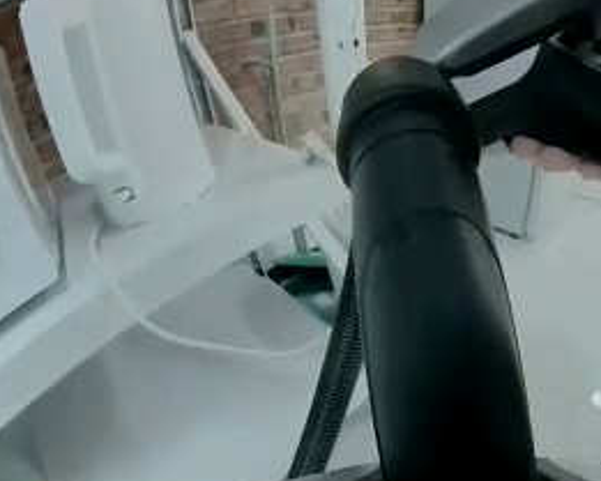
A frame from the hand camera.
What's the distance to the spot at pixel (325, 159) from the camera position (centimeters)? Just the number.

42.8

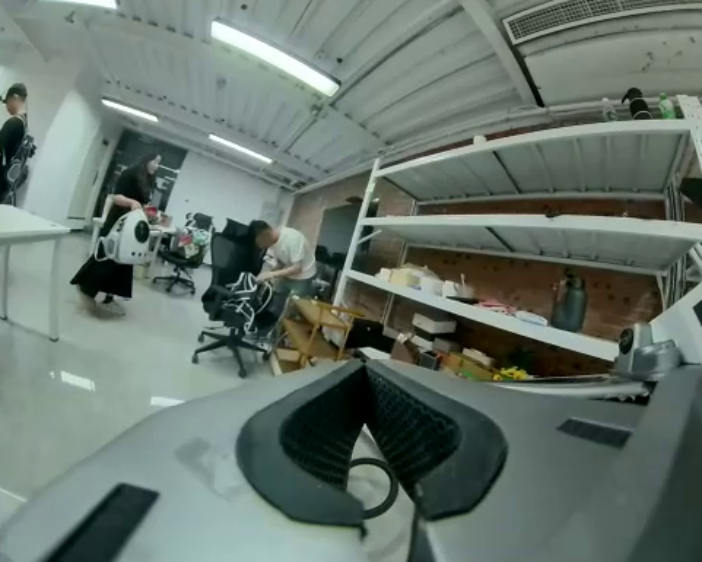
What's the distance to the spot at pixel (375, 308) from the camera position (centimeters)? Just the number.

229.1

